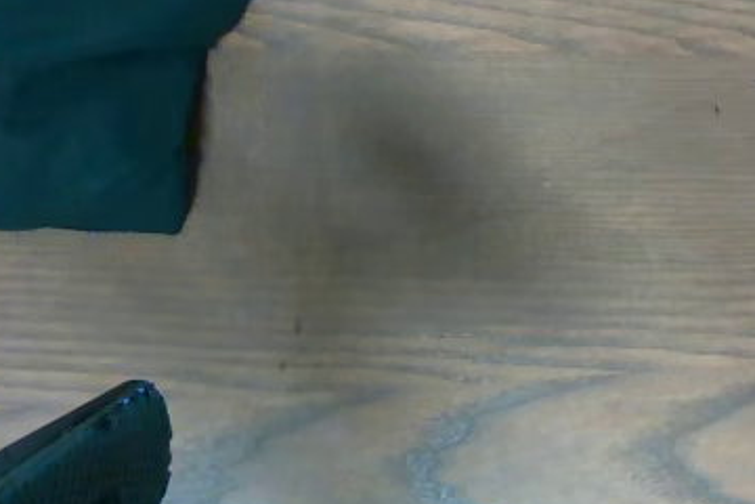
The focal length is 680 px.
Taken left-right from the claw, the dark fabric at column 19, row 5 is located 207 mm to the left.
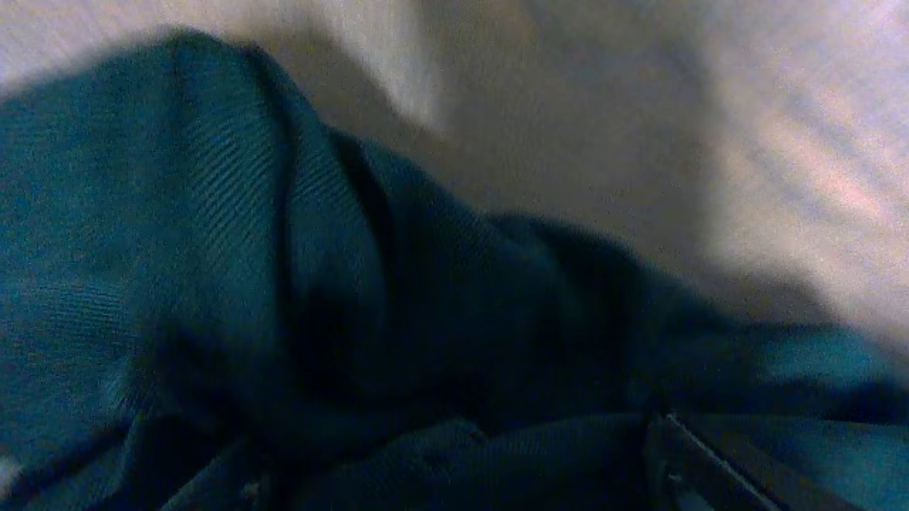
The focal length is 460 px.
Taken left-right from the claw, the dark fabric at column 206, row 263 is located 47 mm to the left.
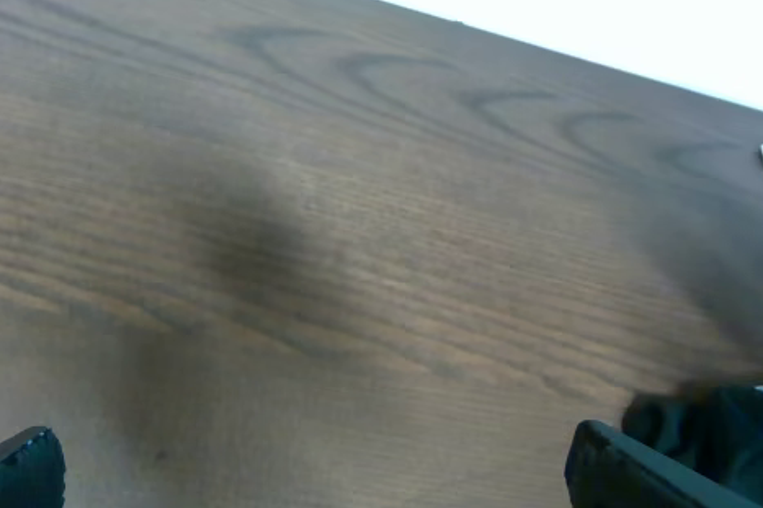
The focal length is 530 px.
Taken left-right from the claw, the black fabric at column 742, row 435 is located 301 mm to the right.
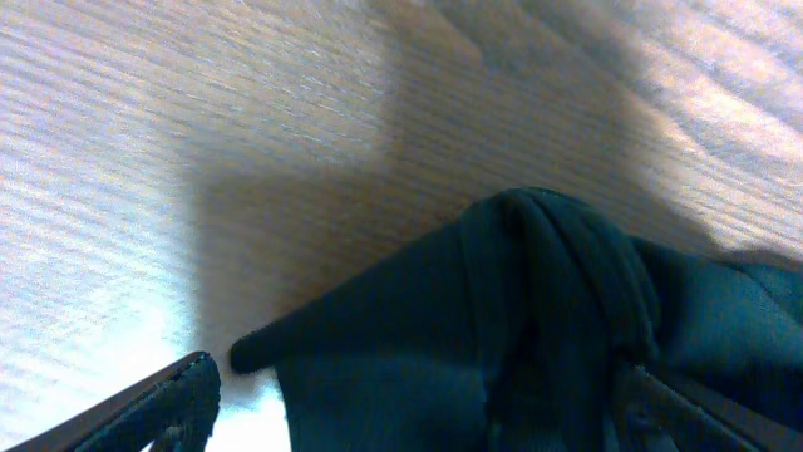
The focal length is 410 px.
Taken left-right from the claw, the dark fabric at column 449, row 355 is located 13 mm to the right.
